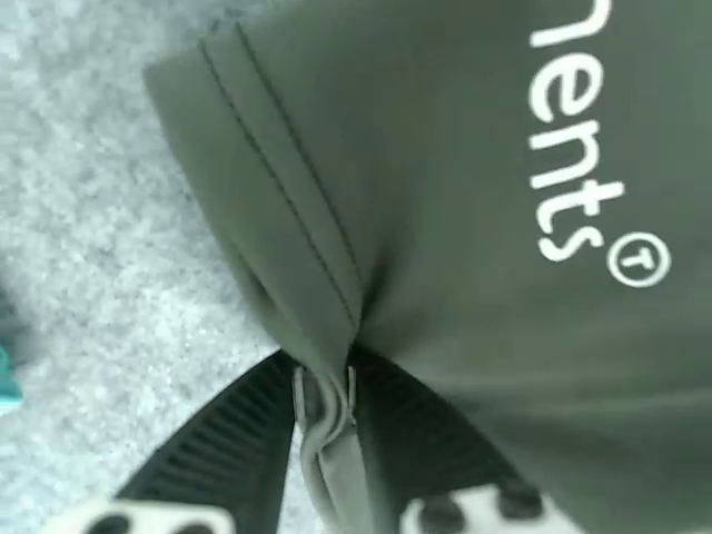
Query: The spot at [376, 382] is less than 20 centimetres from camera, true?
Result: yep
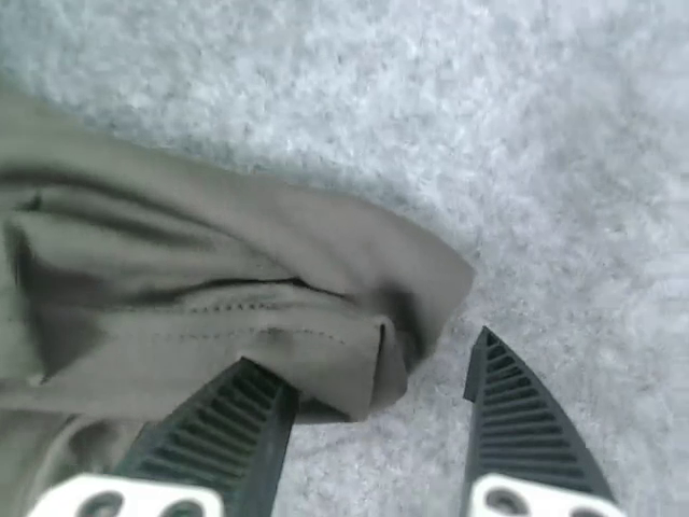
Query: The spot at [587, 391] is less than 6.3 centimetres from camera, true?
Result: nope
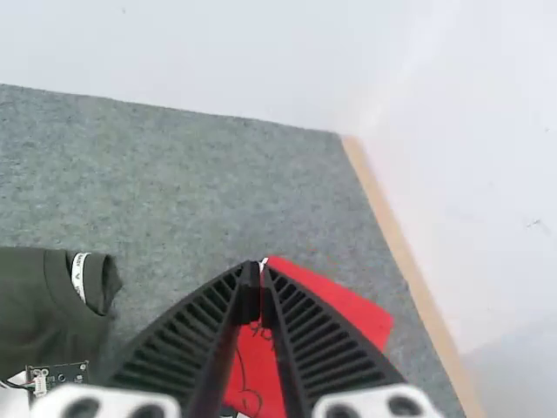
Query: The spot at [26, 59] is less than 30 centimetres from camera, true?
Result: nope
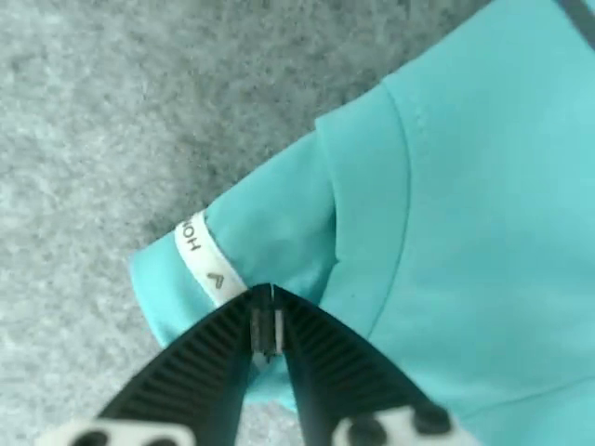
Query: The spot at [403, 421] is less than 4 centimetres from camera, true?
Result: nope
